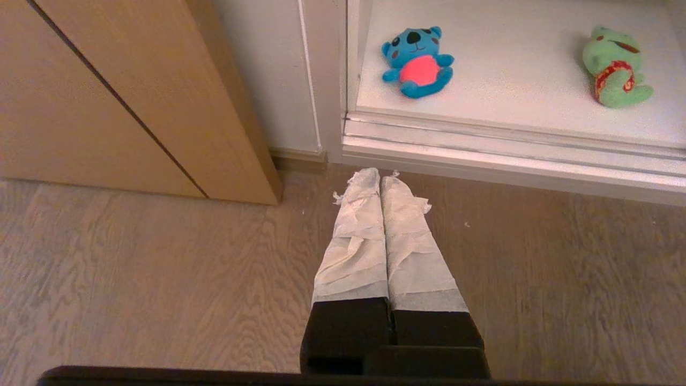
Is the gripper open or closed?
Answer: It looks closed.
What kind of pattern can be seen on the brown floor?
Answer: The brown floor has a wood-grain pattern.
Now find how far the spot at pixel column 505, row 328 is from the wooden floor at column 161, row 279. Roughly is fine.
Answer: 693 millimeters
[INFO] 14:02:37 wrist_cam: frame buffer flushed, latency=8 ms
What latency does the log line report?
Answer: 8 ms
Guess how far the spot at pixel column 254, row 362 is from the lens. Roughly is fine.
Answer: 646 millimeters
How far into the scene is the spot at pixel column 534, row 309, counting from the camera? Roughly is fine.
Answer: 682 millimeters
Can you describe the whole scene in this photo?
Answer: A gripper with its fingers wrapped in pale tape points across a brown wood-grain floor. Ahead of it is a raised white surface with a blue soft toy and a green soft toy on it. A light wooden panel or cabinet stands on the left.
